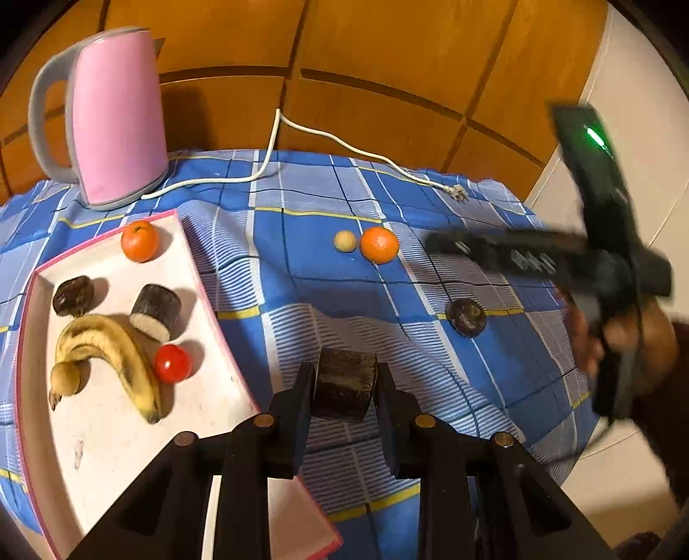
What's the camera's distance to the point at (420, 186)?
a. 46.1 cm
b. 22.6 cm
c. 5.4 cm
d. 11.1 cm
a. 46.1 cm
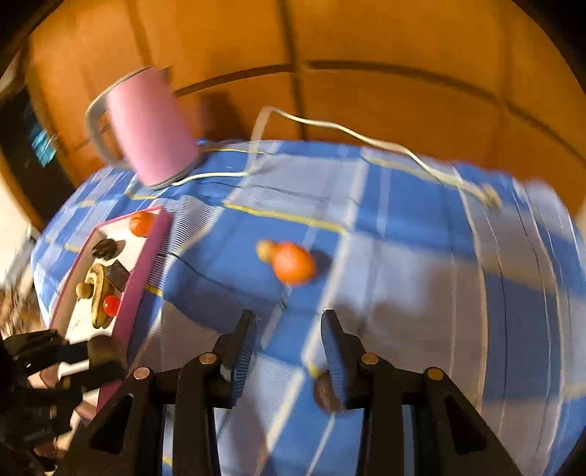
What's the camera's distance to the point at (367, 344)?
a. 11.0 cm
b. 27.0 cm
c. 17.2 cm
c. 17.2 cm
